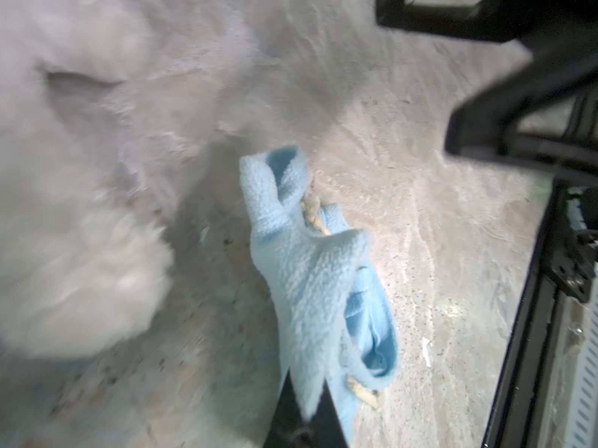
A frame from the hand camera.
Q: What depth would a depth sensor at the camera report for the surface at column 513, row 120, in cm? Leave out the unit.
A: 6.4
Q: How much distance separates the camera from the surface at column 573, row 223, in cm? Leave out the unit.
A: 30.0
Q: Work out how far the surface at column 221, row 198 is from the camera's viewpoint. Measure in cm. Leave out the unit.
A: 18.5
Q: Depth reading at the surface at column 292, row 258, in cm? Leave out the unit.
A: 9.3
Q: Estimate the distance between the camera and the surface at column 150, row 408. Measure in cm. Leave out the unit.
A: 14.6
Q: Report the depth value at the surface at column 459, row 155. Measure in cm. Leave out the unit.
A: 7.2
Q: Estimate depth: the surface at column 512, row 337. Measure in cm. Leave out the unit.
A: 25.0
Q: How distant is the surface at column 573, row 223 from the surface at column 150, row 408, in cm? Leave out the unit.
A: 45.8
